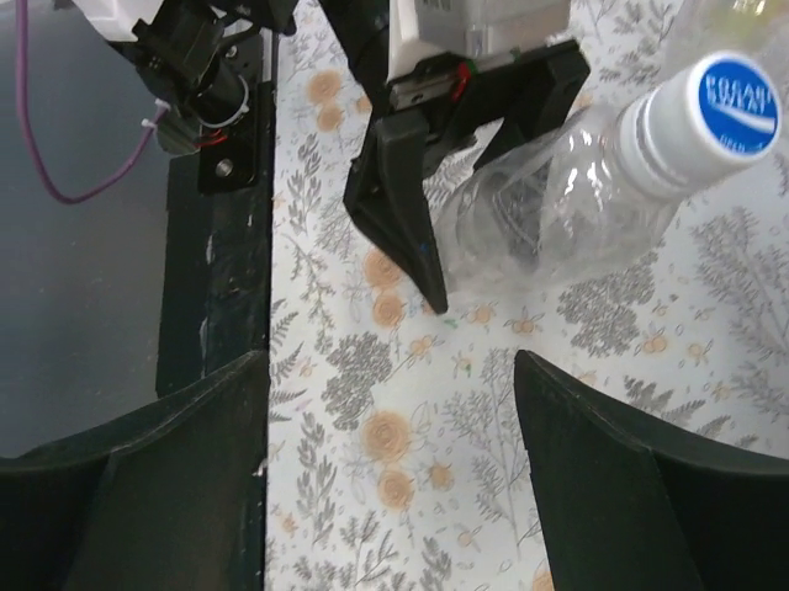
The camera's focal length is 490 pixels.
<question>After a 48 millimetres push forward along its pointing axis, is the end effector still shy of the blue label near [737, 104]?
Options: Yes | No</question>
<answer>No</answer>
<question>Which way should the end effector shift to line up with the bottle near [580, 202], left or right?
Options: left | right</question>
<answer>right</answer>
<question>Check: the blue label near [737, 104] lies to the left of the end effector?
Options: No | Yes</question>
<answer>No</answer>
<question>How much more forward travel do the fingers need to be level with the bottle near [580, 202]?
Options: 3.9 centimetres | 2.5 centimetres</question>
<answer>3.9 centimetres</answer>
